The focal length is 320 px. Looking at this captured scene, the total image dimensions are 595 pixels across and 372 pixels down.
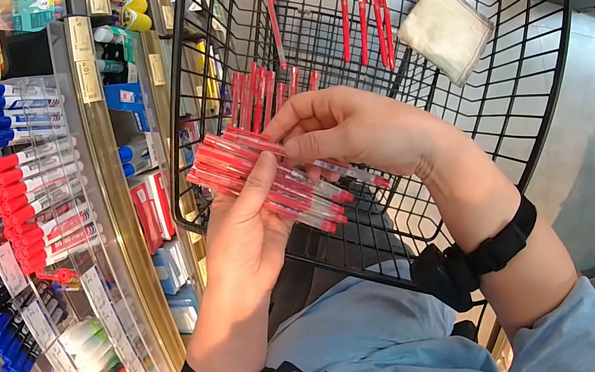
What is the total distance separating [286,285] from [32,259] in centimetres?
56.9

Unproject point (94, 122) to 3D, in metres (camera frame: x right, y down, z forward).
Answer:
(-0.288, -0.098, 0.388)

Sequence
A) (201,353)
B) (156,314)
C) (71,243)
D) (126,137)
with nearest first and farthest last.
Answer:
(201,353) < (71,243) < (156,314) < (126,137)

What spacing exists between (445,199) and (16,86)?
0.466 metres

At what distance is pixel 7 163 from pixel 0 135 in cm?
3.4

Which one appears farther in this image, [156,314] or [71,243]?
[156,314]

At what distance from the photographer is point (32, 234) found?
26.9 cm

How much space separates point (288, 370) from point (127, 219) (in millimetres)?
337

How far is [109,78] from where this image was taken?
1.762ft

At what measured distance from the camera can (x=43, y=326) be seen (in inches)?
11.31

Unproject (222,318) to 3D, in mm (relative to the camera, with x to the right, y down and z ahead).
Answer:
(-57, 106, 236)

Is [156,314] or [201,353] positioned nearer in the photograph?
[201,353]

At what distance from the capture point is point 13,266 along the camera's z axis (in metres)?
0.262

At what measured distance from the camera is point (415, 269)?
25.0 centimetres

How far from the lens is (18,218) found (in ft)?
0.832

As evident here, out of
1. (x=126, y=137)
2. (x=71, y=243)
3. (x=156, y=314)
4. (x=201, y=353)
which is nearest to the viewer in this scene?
(x=201, y=353)

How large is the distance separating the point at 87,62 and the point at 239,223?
1.168 feet

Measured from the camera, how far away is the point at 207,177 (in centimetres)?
26.9

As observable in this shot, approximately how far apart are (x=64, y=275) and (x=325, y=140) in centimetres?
35.3

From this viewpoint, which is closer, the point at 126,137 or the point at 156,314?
the point at 156,314

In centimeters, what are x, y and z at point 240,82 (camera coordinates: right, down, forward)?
(-7.9, -15.4, 45.0)

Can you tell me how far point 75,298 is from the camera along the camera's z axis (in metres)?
0.365

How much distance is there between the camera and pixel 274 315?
72.9 centimetres
